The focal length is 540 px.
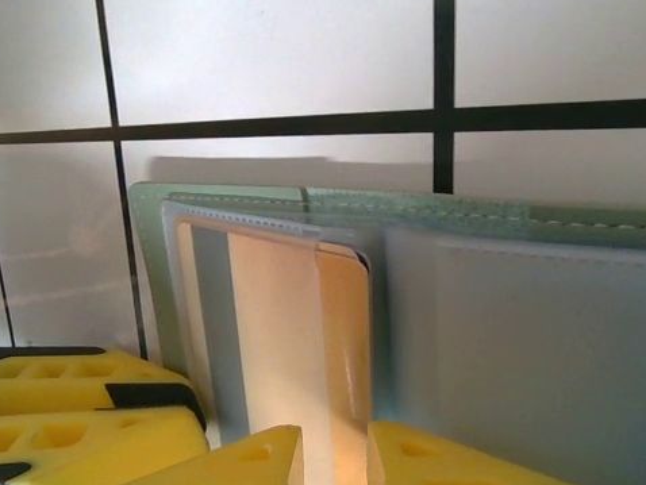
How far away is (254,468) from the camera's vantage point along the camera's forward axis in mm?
73

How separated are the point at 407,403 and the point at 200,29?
9.2 centimetres

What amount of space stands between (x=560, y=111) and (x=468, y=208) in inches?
0.80

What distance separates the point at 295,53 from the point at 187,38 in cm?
3.4

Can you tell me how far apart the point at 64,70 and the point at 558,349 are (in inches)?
6.10

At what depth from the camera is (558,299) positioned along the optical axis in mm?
75

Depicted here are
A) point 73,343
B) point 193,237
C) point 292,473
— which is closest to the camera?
point 292,473

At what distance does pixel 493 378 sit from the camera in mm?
82

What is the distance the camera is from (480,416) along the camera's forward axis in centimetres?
8.5

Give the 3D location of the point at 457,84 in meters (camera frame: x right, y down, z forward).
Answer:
(0.022, -0.026, 0.088)

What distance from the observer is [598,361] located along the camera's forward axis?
0.243 ft

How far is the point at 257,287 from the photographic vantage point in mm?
110

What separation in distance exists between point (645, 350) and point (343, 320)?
46 millimetres

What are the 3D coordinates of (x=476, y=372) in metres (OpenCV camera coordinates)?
(0.024, 0.020, 0.083)

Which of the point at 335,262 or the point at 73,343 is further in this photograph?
the point at 73,343

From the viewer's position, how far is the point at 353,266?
0.089 metres

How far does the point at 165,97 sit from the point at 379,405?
91mm

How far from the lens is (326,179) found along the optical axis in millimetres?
108

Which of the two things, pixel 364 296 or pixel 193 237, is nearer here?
pixel 364 296

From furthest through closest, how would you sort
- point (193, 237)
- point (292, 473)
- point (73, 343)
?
point (73, 343), point (193, 237), point (292, 473)

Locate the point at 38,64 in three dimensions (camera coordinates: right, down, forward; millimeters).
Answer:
(-90, -56, 169)

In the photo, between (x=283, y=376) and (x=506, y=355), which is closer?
(x=506, y=355)

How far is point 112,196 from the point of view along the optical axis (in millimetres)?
157
